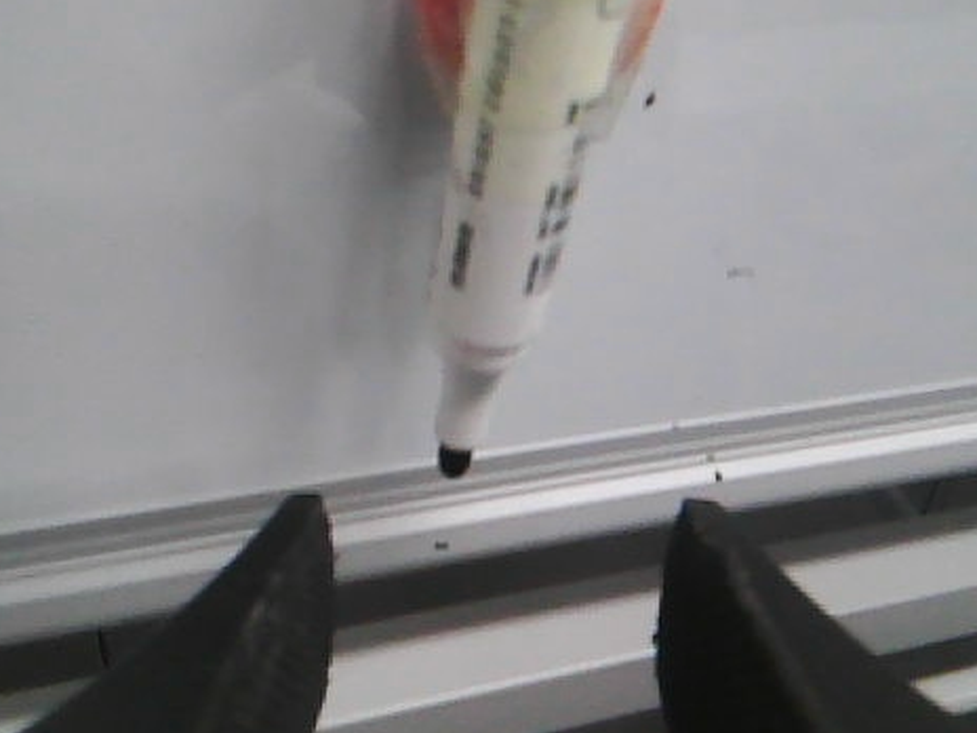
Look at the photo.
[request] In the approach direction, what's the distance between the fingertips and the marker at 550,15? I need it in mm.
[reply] It's 7 millimeters.
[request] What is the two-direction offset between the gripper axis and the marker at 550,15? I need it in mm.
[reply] It's 5 millimeters right and 60 millimeters up in the gripper's frame.
